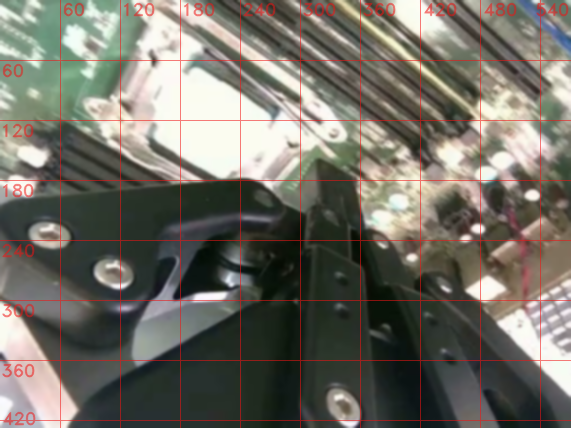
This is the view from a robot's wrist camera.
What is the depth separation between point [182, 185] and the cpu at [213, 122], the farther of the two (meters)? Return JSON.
{"result_m": 0.10}
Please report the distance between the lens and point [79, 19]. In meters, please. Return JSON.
{"result_m": 0.18}
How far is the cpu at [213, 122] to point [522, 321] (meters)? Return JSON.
{"result_m": 0.17}
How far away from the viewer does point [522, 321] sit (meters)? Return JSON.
{"result_m": 0.21}
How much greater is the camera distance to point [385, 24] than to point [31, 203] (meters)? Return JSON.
{"result_m": 0.10}
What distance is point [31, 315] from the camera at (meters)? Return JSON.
{"result_m": 0.07}
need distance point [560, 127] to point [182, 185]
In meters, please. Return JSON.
{"result_m": 0.18}
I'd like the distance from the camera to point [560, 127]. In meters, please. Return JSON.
{"result_m": 0.19}
